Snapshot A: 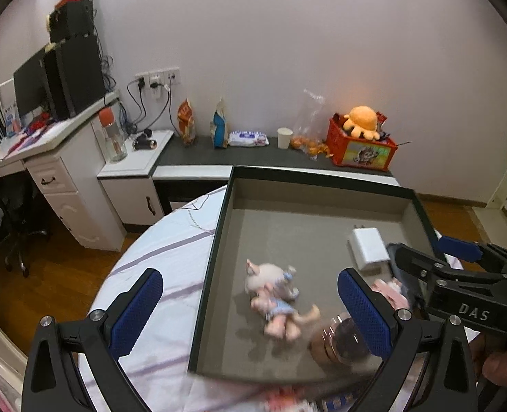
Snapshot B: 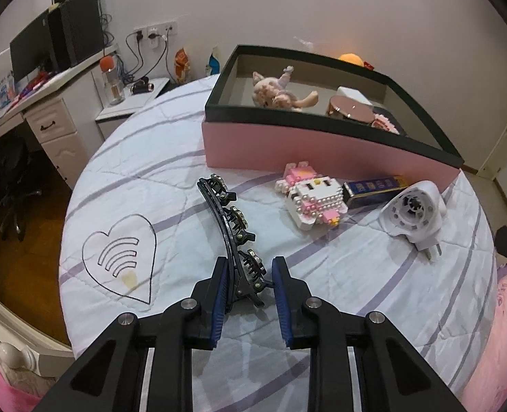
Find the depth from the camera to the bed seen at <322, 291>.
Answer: approx. 12.3 centimeters
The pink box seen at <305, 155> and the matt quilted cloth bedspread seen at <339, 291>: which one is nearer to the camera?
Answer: the matt quilted cloth bedspread
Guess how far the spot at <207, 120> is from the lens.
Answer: approx. 14.5 centimeters
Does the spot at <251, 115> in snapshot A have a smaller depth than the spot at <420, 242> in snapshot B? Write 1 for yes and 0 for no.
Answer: 0
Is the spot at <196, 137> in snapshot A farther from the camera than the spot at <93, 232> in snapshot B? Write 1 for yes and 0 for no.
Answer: 1
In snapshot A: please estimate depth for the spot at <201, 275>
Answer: approx. 22.1 centimeters
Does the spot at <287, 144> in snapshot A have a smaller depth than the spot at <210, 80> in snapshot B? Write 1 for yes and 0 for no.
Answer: 0
